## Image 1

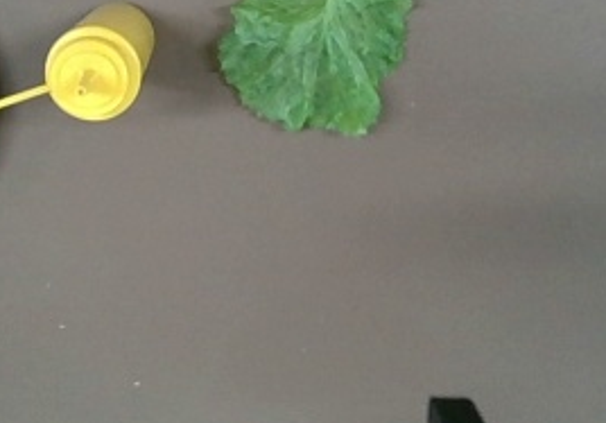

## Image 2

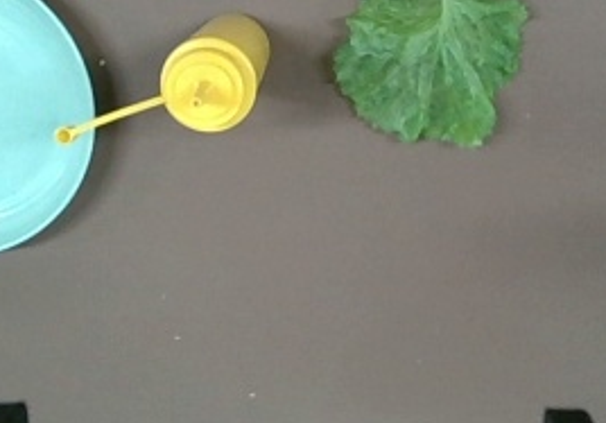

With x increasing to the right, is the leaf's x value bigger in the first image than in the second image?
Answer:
No.
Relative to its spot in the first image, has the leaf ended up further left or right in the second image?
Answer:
Right.
